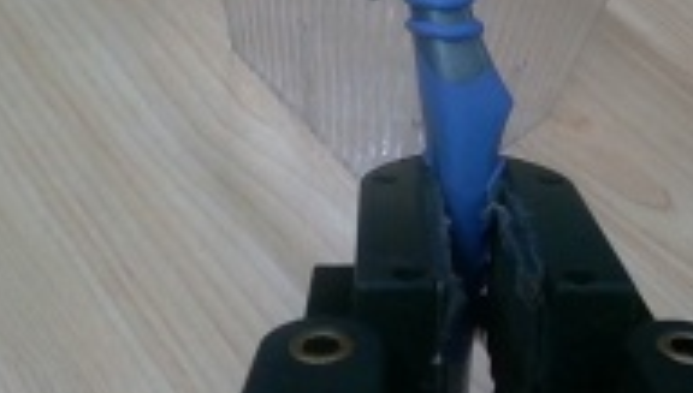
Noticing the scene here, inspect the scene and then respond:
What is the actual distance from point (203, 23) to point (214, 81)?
0.098 feet

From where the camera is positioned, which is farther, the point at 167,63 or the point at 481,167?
the point at 167,63

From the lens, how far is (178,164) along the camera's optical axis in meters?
0.267

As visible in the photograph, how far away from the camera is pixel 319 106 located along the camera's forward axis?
25.8 centimetres

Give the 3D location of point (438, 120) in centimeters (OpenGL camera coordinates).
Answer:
(1.2, 0.9, -9.8)

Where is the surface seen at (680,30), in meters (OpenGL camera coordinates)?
(0.137, 0.068, -0.314)

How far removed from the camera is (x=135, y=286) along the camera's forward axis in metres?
0.241

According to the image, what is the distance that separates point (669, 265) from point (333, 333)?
208 millimetres

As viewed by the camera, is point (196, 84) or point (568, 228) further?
point (196, 84)

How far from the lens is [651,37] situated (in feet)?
1.018

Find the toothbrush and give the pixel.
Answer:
[452,91]

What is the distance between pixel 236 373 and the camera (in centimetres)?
22.7

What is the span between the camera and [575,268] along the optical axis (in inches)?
3.06

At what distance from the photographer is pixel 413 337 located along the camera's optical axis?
0.077m

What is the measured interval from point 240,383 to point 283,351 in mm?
161

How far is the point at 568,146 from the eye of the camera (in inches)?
10.95

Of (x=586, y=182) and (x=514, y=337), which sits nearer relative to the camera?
(x=514, y=337)

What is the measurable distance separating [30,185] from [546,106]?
0.576 feet
